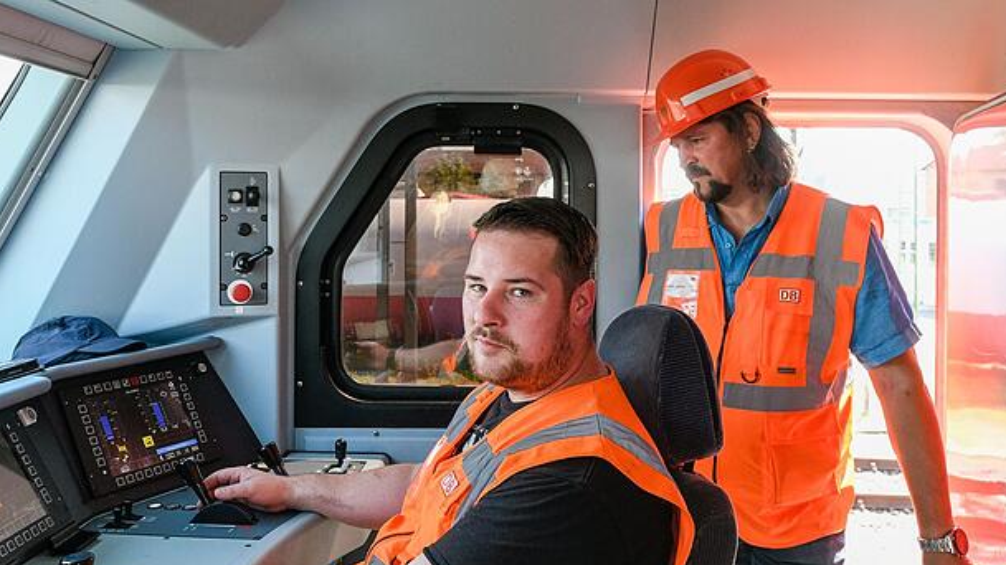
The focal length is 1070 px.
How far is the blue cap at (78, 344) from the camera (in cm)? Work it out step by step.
Edge pixels: (14, 360), (133, 338)
Physical span ≈ 32.0 cm
Apparent span = √((133 − 14)² + (360 − 338)²) = 121 px
Distance = focal length × physical span / apparent span = 1070 × 32.0 / 121 = 283.0 cm
